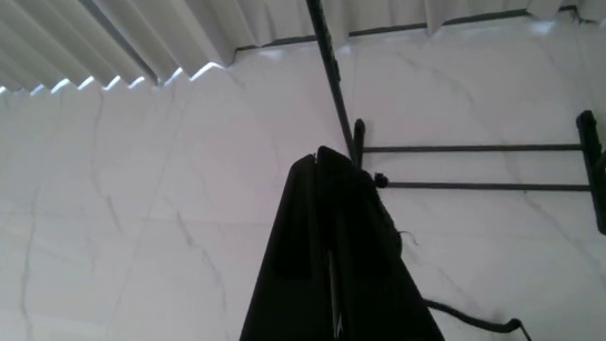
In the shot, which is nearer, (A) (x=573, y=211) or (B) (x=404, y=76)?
(A) (x=573, y=211)

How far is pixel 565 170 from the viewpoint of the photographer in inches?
45.01

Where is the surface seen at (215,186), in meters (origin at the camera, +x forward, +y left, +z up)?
(1.442, 0.350, -0.063)

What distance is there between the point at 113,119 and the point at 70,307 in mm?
908

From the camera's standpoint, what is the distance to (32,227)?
157.1cm

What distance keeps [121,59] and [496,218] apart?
1769 millimetres

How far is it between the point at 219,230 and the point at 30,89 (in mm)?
1648

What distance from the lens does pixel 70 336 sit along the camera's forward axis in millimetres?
1256

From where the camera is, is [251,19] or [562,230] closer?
[562,230]

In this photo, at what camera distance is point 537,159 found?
3.877 ft

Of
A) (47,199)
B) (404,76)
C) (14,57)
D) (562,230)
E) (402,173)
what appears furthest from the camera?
(14,57)

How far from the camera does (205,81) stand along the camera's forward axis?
1.754m

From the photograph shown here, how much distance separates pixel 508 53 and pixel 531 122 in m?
0.323

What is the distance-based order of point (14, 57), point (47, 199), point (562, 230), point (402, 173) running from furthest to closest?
1. point (14, 57)
2. point (47, 199)
3. point (402, 173)
4. point (562, 230)

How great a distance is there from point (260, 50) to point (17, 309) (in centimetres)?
152.1

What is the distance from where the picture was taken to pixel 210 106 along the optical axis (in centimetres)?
166.3

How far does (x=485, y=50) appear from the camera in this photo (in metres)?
1.437

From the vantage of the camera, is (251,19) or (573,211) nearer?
(573,211)

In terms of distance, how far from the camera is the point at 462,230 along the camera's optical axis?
113.1cm

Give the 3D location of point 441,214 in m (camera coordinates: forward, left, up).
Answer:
(1.172, -0.443, -0.143)

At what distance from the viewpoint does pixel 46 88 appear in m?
2.053

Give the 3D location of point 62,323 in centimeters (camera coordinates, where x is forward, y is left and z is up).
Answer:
(128.8, 89.4, -57.1)

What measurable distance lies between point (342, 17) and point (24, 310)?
174.9 cm
